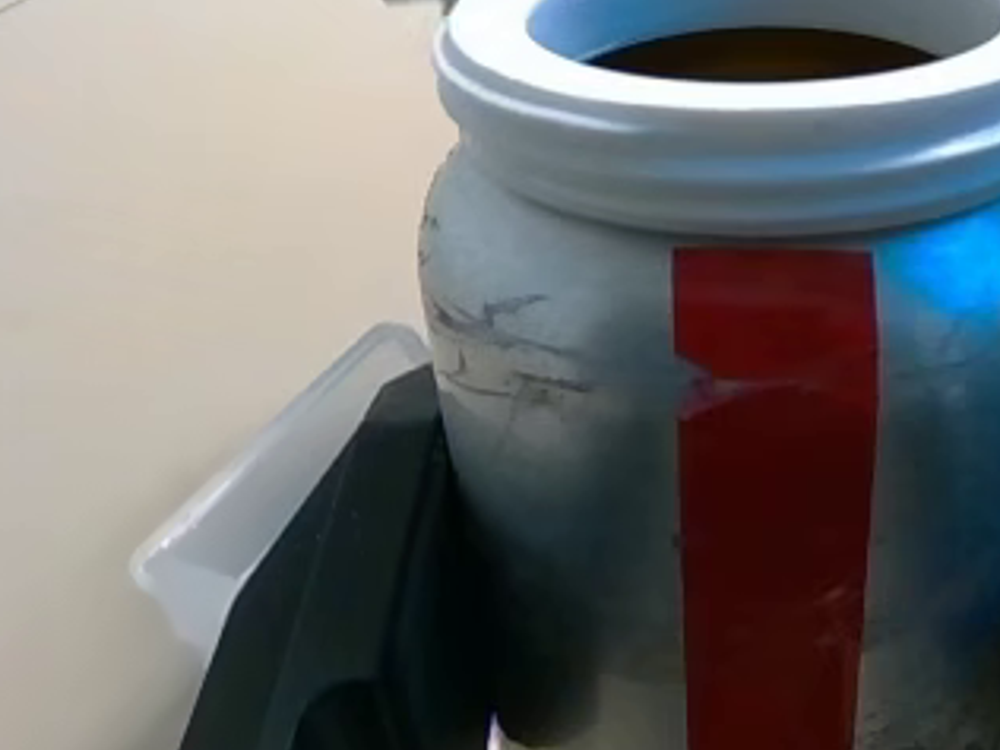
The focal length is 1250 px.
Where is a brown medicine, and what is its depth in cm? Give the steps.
Location: (764, 52)
Edges: (602, 53), (931, 53)
Span in the image = 931 - 602 = 329 px
Physical span ~ 2.6 cm
Distance = focal length * physical span / span in the image = 1250 * 2.6 / 329 = 9.9 cm
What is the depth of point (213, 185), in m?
0.466
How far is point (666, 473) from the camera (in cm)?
7.8
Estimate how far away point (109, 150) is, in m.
0.485
